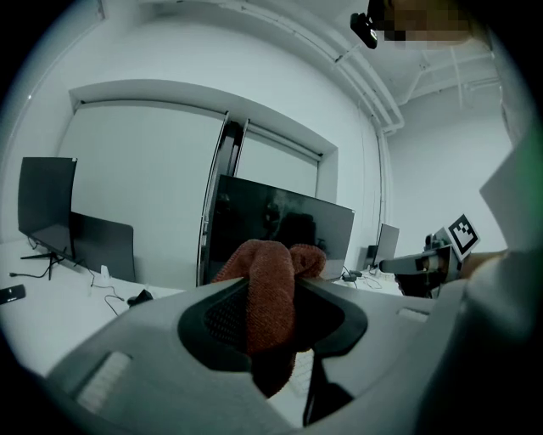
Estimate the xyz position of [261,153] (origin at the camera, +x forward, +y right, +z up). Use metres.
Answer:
(0.850, -0.058, 0.439)

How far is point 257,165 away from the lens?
2.757ft

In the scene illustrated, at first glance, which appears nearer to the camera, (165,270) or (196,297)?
(196,297)

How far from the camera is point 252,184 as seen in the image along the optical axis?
1.185 feet

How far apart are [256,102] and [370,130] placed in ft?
5.87

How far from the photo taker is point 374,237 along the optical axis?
1356 mm

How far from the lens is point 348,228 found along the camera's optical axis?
1.833 feet

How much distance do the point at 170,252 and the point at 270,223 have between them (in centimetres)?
60.4

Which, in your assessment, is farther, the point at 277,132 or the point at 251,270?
the point at 277,132

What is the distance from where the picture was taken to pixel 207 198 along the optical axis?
0.68 metres

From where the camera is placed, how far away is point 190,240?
2.075 feet

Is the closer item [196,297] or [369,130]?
[196,297]

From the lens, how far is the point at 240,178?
1.138 feet

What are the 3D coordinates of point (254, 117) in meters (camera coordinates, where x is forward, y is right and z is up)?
(0.731, -0.101, 0.654)

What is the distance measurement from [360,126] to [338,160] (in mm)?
897

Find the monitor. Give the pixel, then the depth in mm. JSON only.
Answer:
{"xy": [280, 225], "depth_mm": 408}

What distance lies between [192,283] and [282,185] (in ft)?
2.88

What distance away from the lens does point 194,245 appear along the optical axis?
2.108 ft

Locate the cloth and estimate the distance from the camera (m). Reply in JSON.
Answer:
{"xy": [271, 290], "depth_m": 0.091}
